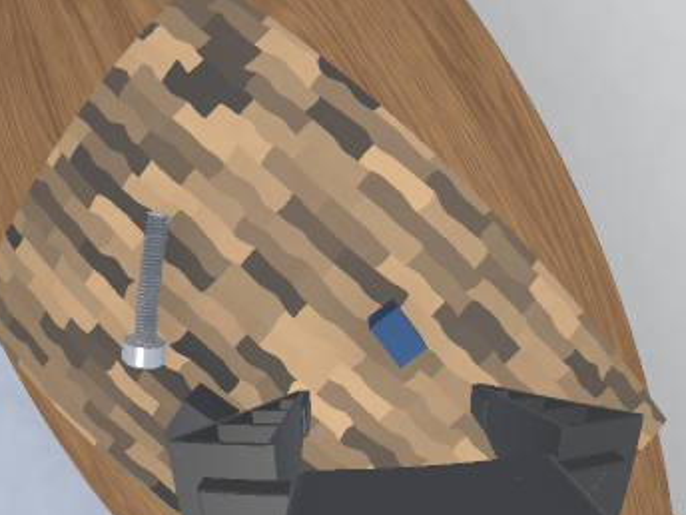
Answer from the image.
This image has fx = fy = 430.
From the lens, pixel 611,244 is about 33.5 inches away.
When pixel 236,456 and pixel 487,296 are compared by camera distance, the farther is pixel 487,296.
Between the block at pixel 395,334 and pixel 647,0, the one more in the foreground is the block at pixel 395,334.
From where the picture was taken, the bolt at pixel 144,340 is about 12.6 inches away.
